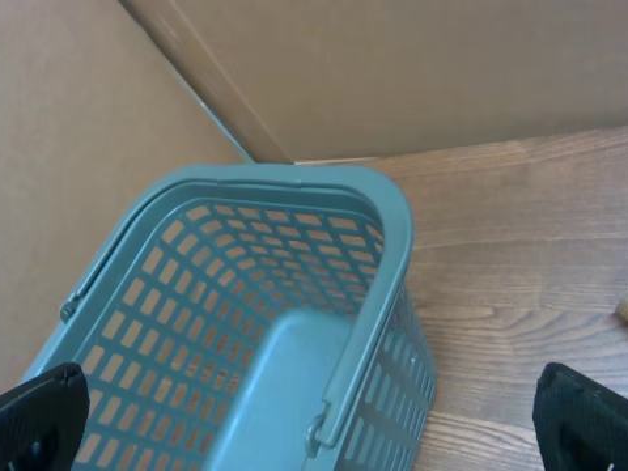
- which farther point (389,348) vs point (100,444): point (100,444)
- point (7,73) camera depth (metres): 0.510
- foreground pick, point (580,347) vs point (229,107): point (580,347)
